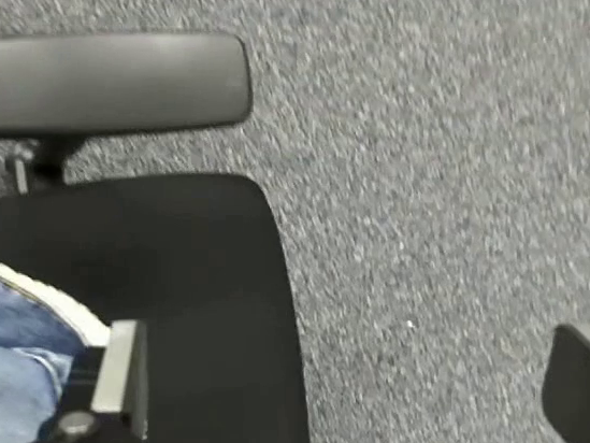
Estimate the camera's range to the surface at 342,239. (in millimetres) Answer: approximately 1434 mm
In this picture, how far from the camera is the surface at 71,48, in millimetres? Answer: approximately 594 mm
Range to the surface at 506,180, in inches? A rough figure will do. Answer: approximately 62 in
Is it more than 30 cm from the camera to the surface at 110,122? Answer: yep
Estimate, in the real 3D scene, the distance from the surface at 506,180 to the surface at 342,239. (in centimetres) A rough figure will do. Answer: approximately 39 cm
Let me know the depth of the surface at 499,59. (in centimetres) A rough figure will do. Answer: approximately 160 cm
